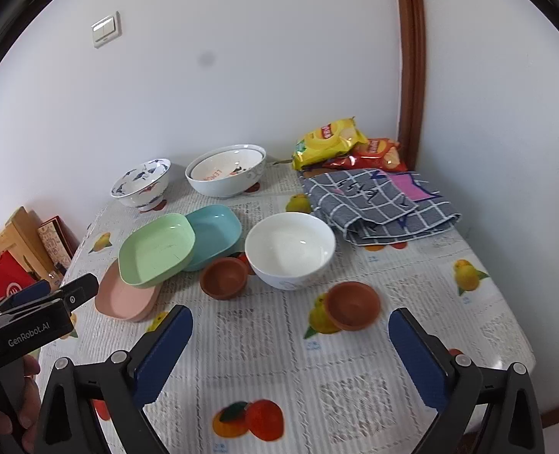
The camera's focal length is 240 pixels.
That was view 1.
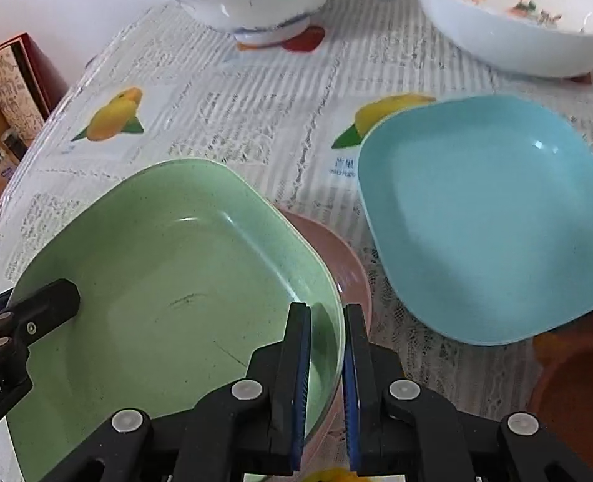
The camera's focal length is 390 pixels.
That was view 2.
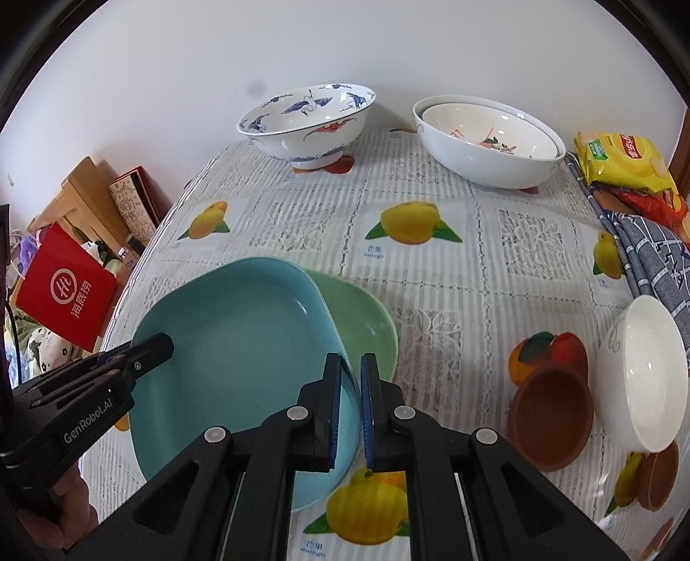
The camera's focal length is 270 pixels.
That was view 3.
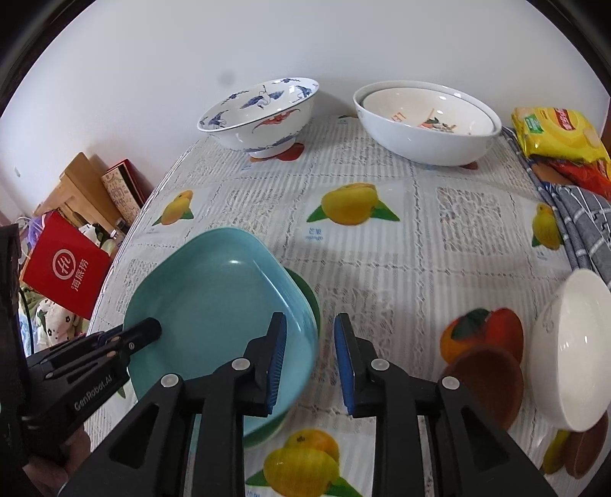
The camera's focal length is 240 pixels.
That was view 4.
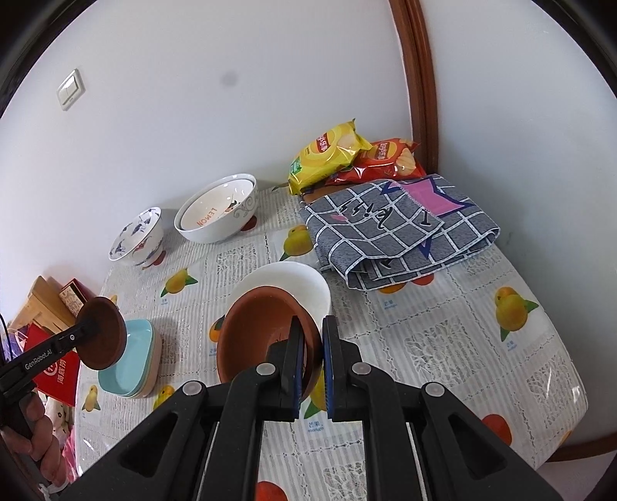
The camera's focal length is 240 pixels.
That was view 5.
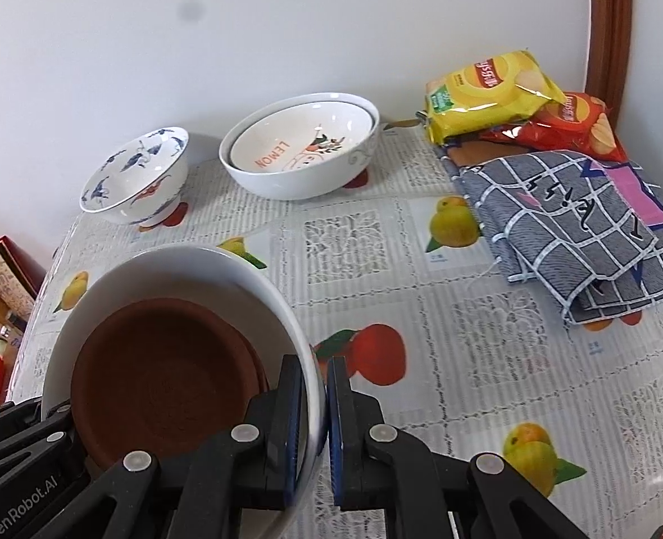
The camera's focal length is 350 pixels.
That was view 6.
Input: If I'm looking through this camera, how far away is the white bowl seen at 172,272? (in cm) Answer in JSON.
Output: {"estimate_cm": 12.9}
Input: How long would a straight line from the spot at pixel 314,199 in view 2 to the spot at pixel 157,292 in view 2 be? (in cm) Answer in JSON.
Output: {"estimate_cm": 10.7}
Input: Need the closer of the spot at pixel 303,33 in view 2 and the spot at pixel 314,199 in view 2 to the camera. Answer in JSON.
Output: {"estimate": "spot at pixel 314,199 in view 2"}
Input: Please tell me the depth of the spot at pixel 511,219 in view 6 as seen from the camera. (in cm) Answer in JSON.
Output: {"estimate_cm": 26.8}
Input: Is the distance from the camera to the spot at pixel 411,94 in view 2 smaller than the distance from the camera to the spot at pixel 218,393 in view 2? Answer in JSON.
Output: {"estimate": false}
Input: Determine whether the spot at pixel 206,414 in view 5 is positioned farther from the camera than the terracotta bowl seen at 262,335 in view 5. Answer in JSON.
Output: {"estimate": false}
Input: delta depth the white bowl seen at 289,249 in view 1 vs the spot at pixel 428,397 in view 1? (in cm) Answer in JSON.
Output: {"estimate_cm": 31.7}
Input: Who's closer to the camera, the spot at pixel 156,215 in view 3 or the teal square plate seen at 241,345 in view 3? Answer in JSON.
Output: {"estimate": "teal square plate seen at 241,345 in view 3"}
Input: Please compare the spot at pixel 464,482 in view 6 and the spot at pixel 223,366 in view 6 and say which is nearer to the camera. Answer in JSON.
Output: {"estimate": "spot at pixel 464,482 in view 6"}
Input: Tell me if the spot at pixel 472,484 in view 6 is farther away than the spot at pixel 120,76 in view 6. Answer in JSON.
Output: {"estimate": false}
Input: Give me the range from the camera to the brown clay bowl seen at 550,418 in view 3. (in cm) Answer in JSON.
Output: {"estimate_cm": 12.6}
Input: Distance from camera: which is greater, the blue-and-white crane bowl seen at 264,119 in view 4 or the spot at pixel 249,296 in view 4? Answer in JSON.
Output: {"estimate": "blue-and-white crane bowl seen at 264,119 in view 4"}
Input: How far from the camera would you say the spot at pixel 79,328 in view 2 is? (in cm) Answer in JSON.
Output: {"estimate_cm": 15.9}
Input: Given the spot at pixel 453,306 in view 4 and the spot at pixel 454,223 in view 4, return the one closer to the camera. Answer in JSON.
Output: {"estimate": "spot at pixel 453,306 in view 4"}
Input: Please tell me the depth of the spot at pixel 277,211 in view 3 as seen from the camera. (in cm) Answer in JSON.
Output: {"estimate_cm": 28.1}
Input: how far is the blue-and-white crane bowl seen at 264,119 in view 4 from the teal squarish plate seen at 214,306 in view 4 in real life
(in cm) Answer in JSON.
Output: {"estimate_cm": 20.1}
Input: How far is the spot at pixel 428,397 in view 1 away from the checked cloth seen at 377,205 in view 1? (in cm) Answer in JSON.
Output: {"estimate_cm": 38.7}
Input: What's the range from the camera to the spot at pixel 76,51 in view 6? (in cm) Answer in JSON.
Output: {"estimate_cm": 33.9}
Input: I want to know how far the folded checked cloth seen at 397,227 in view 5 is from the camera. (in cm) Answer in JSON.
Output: {"estimate_cm": 33.2}
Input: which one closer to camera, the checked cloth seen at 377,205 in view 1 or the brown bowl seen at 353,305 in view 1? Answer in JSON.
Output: {"estimate": "brown bowl"}
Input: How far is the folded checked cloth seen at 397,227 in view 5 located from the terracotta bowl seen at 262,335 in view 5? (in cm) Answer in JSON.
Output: {"estimate_cm": 26.6}
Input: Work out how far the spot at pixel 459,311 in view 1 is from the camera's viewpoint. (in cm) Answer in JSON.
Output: {"estimate_cm": 25.3}
